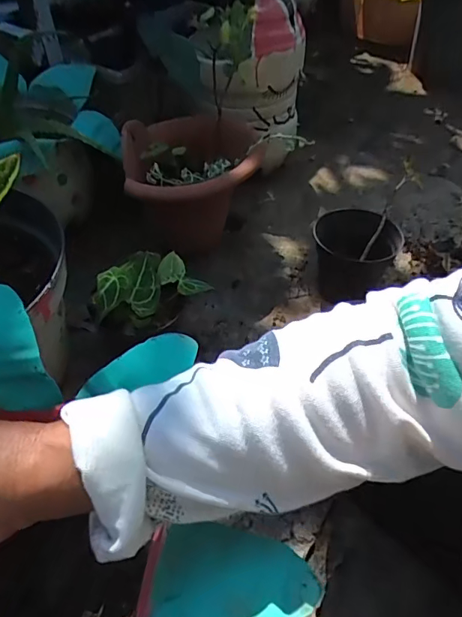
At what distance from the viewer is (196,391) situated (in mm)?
229

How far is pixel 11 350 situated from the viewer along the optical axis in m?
0.328

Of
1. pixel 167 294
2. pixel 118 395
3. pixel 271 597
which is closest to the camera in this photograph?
pixel 118 395

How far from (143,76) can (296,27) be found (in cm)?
31.0

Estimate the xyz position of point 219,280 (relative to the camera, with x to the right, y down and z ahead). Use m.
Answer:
(-0.021, -0.052, 0.854)

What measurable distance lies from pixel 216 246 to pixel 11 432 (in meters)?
0.719

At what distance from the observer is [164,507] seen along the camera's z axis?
0.223 meters

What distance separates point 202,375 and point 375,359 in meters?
0.086

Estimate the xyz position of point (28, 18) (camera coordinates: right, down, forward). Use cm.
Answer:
(-40.0, -57.1, 91.2)

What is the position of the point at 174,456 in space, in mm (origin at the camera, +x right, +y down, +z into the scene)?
(-26, 68, 214)

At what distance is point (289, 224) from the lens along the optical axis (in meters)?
1.020

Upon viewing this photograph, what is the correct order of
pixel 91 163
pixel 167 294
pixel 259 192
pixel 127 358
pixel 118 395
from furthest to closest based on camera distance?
pixel 259 192 → pixel 91 163 → pixel 167 294 → pixel 127 358 → pixel 118 395

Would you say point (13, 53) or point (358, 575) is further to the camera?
point (13, 53)

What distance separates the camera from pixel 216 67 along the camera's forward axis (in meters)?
0.844

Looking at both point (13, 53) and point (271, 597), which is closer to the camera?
point (271, 597)

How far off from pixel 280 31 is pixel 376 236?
412 mm

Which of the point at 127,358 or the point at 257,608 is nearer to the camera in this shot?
the point at 257,608

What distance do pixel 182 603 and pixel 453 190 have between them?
3.535 feet

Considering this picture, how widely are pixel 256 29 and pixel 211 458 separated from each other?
0.836 m

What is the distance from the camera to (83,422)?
0.690 feet

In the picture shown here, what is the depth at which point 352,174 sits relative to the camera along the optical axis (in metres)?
1.106

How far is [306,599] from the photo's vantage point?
0.255 m

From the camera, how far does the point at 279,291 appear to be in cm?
84.4
